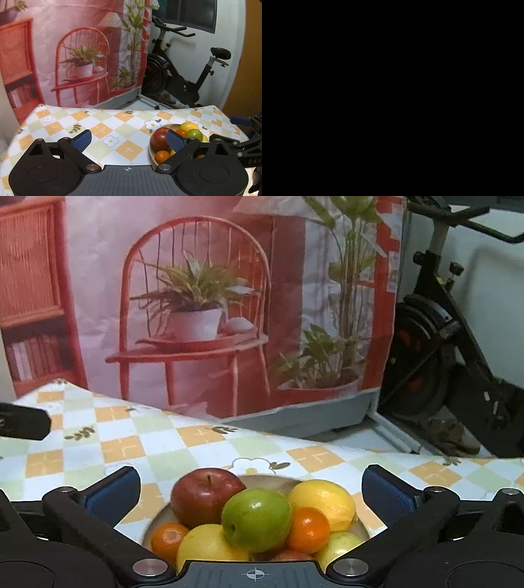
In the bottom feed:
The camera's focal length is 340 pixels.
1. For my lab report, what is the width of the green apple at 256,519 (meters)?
about 0.048 metres
